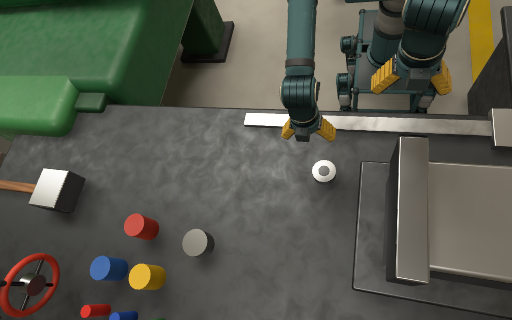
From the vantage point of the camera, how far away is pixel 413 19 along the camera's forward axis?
0.44 metres

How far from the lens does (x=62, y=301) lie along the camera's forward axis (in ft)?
3.41

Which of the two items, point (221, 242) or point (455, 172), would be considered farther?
point (221, 242)

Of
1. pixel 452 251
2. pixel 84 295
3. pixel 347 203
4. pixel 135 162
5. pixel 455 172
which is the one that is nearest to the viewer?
pixel 452 251

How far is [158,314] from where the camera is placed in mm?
946

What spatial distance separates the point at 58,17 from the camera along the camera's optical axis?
1.51m

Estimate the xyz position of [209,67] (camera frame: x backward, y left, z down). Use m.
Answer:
(-2.361, 0.346, -0.688)

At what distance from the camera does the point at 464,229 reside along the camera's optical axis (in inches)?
25.21

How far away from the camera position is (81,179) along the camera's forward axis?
1182mm

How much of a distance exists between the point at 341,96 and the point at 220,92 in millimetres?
954

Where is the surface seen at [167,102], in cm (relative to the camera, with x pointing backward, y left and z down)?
(-233.2, 65.0, -42.2)

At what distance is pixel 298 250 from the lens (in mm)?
917

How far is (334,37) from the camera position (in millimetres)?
2184

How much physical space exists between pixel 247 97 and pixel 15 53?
1272 millimetres

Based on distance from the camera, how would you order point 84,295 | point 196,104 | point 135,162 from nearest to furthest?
point 84,295, point 135,162, point 196,104

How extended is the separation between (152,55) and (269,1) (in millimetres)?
1368

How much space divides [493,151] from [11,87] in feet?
6.04

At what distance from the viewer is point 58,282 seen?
3.504ft

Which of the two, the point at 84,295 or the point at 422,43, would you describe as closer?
the point at 422,43

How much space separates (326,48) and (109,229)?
1.77m

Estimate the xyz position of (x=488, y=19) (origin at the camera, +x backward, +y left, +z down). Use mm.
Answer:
(-1944, -1424, -860)

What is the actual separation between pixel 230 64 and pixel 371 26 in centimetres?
107.9

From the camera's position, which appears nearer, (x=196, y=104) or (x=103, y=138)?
(x=103, y=138)
